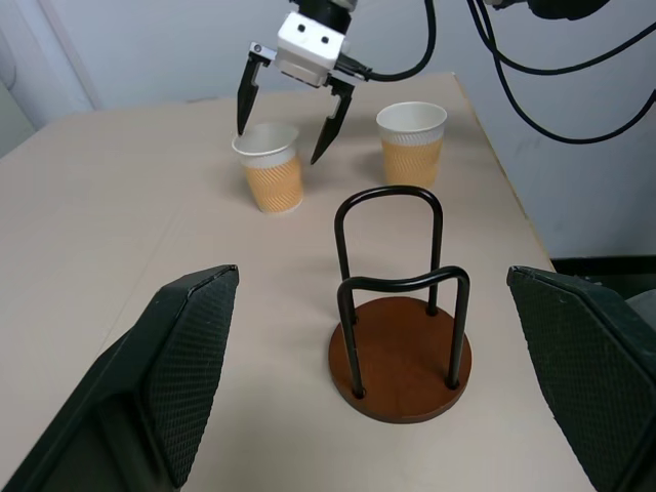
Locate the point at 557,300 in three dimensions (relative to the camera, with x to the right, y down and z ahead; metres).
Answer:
(0.046, 0.011, 0.081)

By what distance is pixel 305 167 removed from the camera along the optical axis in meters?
0.501

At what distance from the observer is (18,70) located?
2.705 feet

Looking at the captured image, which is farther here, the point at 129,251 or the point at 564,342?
the point at 129,251

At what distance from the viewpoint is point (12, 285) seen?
41.7 centimetres

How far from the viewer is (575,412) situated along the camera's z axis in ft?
0.247

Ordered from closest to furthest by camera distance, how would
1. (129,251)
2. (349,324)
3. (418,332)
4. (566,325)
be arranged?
(566,325), (349,324), (418,332), (129,251)

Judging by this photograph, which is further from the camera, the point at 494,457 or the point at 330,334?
the point at 330,334

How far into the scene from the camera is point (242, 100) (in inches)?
14.83

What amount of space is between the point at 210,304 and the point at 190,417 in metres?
0.022

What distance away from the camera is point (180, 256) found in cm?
41.2

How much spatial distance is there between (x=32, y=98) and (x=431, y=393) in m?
1.014

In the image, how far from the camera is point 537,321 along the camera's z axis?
89 mm

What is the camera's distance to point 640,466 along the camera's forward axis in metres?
0.062

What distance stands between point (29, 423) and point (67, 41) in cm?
86.4

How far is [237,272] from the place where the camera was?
0.104 meters

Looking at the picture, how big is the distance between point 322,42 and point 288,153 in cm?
12.0

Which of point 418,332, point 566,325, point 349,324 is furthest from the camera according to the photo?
point 418,332

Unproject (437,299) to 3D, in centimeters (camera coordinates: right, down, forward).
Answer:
(8.7, 4.2, 32.4)

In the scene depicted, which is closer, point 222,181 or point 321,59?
point 321,59

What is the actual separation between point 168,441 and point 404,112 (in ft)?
1.404

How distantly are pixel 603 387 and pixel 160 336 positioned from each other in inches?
2.91

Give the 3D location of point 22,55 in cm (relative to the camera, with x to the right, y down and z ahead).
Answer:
(-61.8, -38.8, 80.6)
